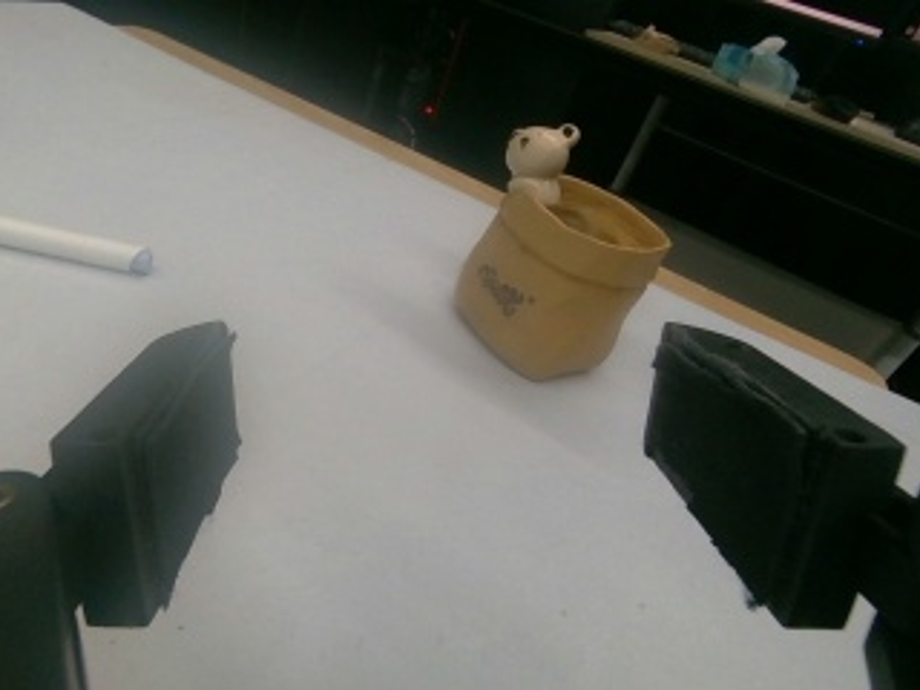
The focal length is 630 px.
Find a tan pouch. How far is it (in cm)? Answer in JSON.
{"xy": [556, 294], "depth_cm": 27.8}
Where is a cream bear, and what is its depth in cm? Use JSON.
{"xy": [536, 156], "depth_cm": 27.5}
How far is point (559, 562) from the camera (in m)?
0.216
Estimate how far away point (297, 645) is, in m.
0.169
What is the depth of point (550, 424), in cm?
27.9
